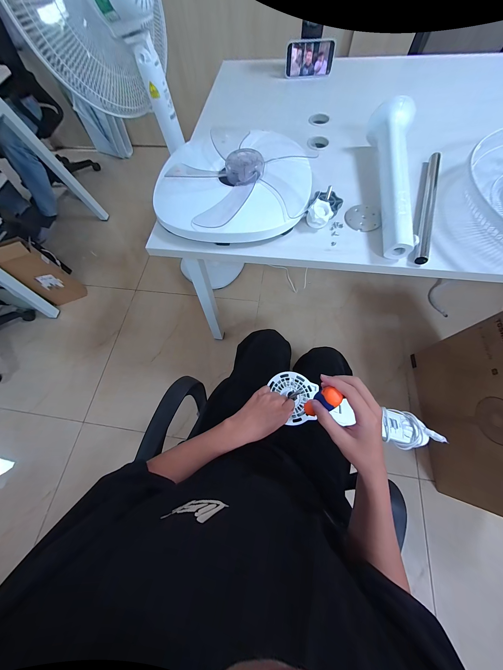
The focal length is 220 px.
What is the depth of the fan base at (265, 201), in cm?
54.9
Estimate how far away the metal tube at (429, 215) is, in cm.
51.3
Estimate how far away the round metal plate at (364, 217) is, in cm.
52.3
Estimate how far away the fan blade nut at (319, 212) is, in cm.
50.9
